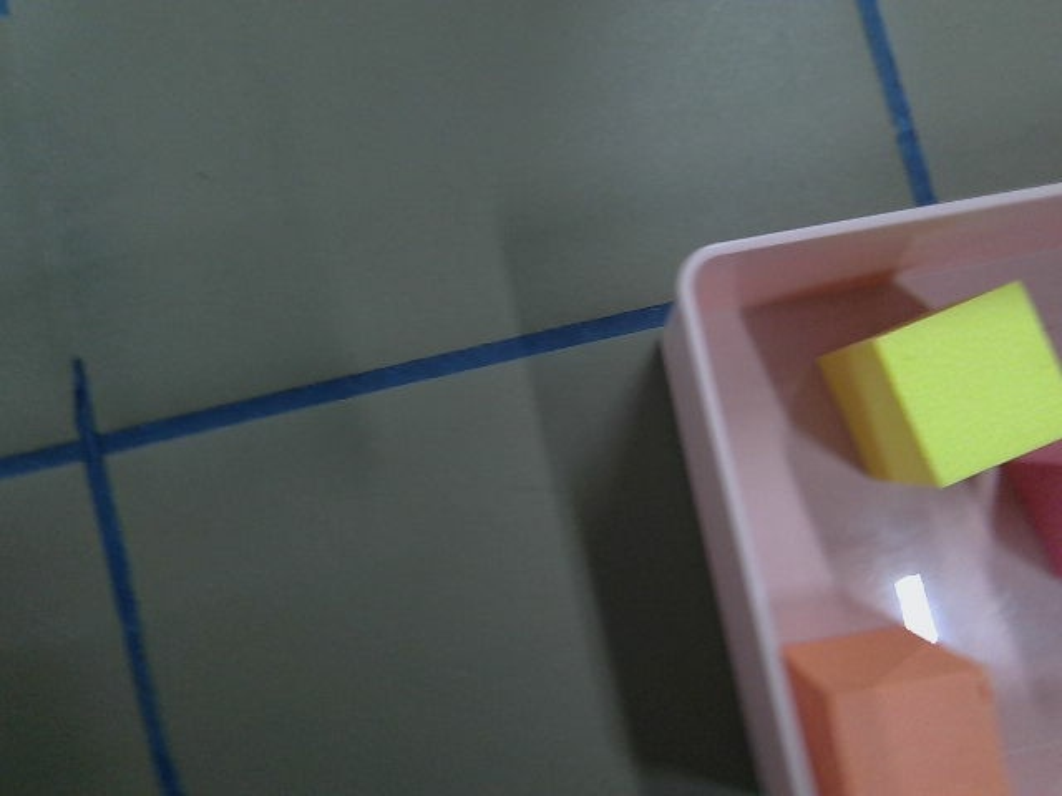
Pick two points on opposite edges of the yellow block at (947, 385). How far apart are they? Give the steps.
True size ≈ 6.3 cm
Edges: (921, 318), (981, 469)
Size in the image = √((981 − 921)² + (469 − 318)²) = 162 px
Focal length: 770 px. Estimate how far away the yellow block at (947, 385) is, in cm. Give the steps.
Distance = focal length × true size ÷ size in the image = 770 × 6.3 ÷ 162 = 29.9 cm
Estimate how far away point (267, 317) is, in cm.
37.0
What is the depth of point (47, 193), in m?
0.376
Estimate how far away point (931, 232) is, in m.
0.292
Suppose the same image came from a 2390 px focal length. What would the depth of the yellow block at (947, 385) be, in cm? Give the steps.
Distance = focal length × true size ÷ size in the image = 2390 × 6.3 ÷ 162 = 92.9 cm
